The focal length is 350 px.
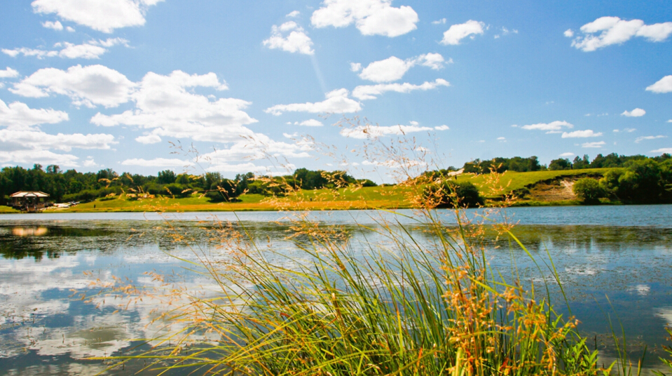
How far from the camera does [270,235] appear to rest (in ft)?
67.1

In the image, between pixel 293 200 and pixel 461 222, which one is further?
pixel 293 200

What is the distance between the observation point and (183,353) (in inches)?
208

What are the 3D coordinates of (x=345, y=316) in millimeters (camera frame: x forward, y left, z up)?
(3057, -86, -1119)

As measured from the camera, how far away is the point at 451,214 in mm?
3855

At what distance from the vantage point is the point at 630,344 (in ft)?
17.0

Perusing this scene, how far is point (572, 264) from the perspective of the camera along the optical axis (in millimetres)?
11188

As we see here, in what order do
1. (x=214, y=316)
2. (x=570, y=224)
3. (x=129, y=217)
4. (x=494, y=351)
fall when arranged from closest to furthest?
(x=494, y=351) < (x=214, y=316) < (x=570, y=224) < (x=129, y=217)

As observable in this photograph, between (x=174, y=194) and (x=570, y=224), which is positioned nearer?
(x=174, y=194)

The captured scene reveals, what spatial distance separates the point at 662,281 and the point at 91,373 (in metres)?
12.1

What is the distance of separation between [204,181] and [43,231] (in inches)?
1257

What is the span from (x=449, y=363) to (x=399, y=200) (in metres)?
1.56

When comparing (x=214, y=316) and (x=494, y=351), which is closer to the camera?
(x=494, y=351)

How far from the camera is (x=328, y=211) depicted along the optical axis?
12.2ft

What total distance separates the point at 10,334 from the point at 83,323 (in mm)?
1035

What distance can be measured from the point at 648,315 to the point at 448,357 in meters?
6.40

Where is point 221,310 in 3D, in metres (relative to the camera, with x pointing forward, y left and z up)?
(3.28, 1.08, -1.15)

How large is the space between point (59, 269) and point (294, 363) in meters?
12.2

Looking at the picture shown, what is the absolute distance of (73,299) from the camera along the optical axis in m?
7.91

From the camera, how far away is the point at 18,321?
263 inches

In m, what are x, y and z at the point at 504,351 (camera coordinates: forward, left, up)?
(3.28, -1.58, -1.54)

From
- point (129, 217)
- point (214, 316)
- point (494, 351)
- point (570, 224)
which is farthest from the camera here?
point (129, 217)

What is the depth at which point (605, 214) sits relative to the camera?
40344 mm
